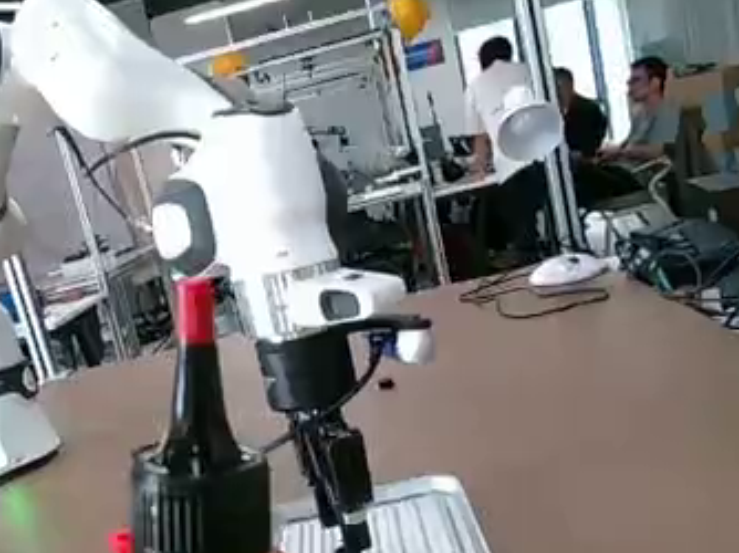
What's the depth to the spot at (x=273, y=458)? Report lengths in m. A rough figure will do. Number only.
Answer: 1.00
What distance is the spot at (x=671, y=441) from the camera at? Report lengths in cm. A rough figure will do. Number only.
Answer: 83
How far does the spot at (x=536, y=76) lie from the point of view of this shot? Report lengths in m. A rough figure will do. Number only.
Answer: 1.74
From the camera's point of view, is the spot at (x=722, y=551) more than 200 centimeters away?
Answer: No.
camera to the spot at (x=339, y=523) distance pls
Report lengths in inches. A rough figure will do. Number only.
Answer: 26
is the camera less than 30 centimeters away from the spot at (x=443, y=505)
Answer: No.
